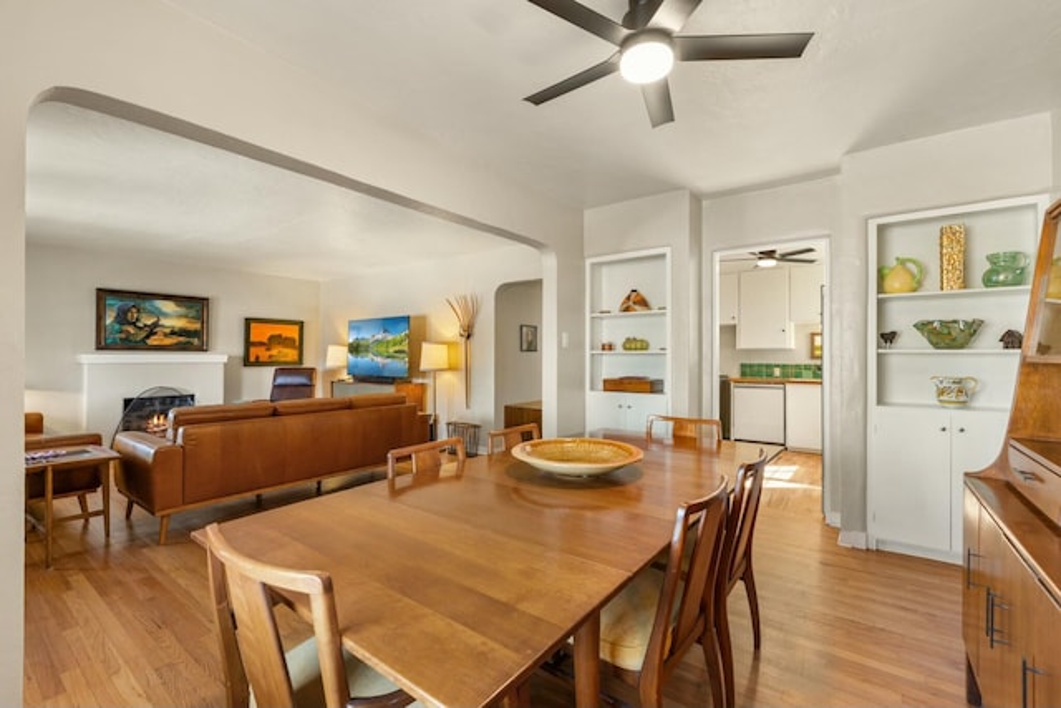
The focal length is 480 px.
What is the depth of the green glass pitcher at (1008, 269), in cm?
267.6
